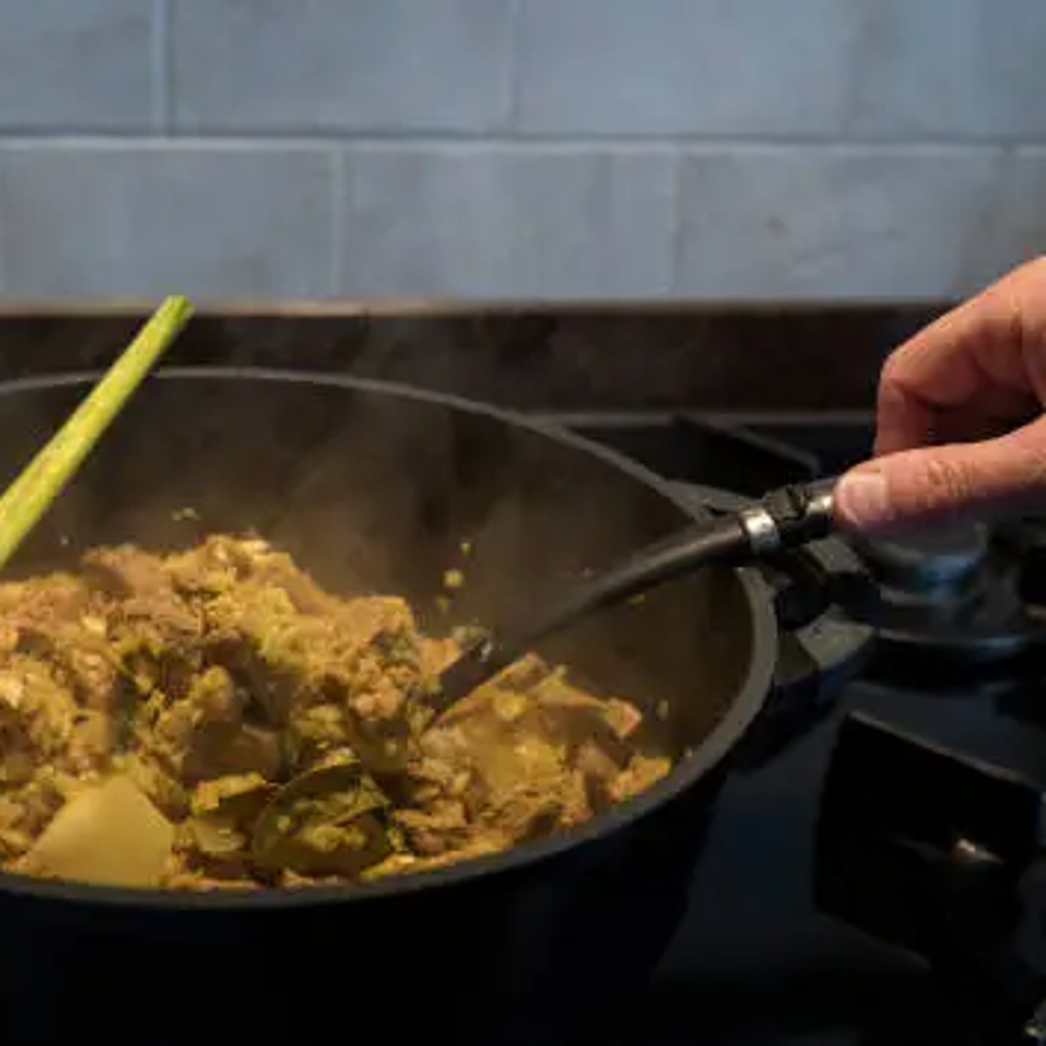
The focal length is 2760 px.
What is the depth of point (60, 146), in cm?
94.6
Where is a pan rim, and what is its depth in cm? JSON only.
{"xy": [166, 899], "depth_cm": 58.8}
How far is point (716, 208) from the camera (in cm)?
98.2
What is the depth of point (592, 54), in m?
0.947
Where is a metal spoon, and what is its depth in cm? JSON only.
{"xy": [657, 568], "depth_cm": 72.2}
